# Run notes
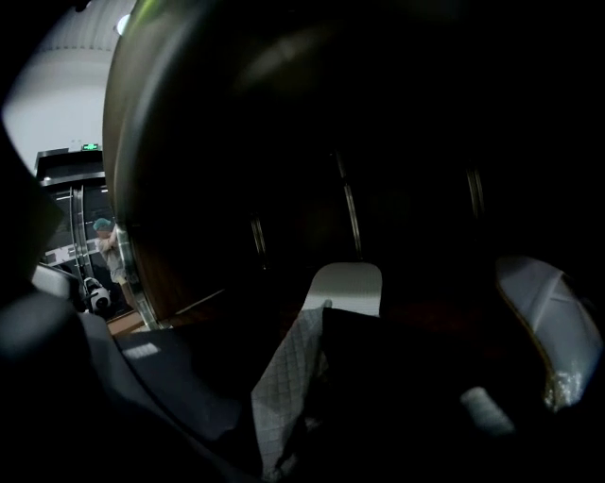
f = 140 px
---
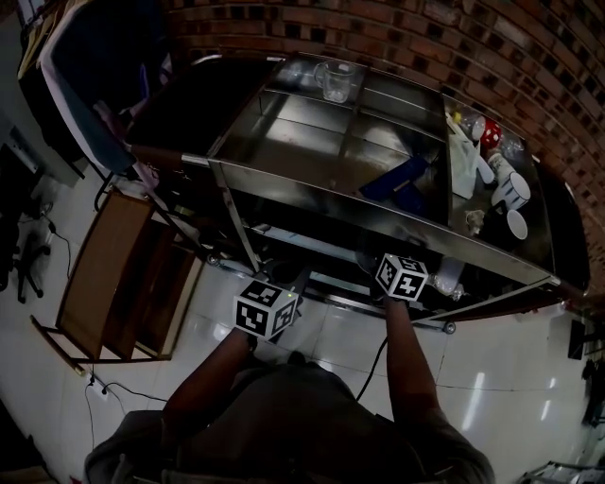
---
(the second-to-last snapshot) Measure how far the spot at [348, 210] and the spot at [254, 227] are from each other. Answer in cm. 36.3
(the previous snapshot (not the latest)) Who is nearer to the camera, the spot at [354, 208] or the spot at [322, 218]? spot at [354, 208]
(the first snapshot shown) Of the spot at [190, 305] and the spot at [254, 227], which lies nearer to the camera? spot at [190, 305]
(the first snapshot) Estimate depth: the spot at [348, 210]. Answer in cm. 39.3
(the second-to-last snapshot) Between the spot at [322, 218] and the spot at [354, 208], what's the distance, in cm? 10.4
